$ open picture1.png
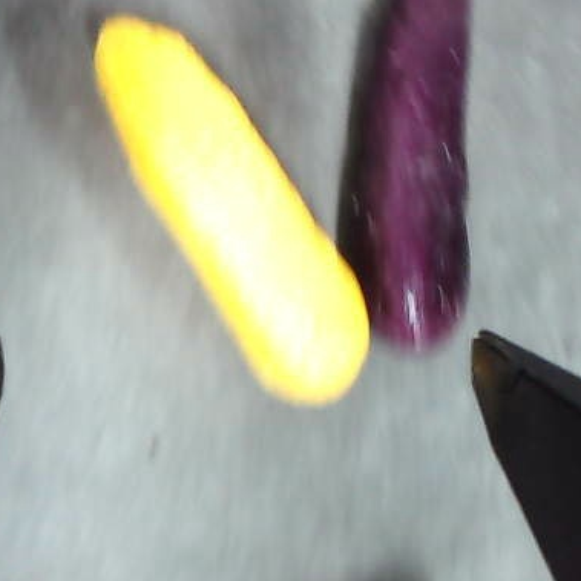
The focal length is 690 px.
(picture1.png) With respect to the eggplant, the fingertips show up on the left side of the frame.
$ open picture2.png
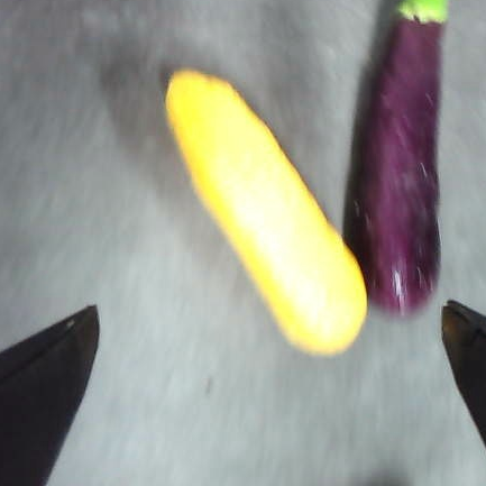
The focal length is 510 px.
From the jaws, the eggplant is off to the right as seen in the photo.
